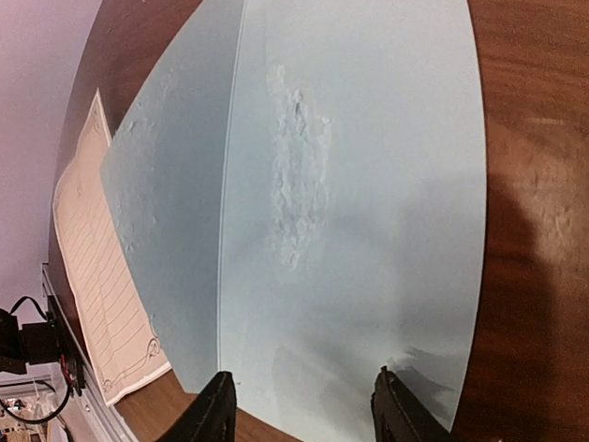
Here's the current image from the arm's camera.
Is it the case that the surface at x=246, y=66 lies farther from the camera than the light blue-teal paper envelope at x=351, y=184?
yes
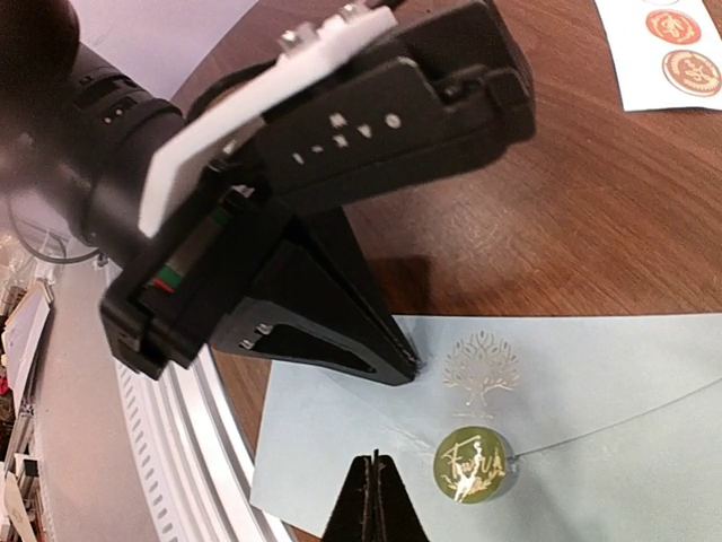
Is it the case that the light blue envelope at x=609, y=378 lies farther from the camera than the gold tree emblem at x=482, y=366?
no
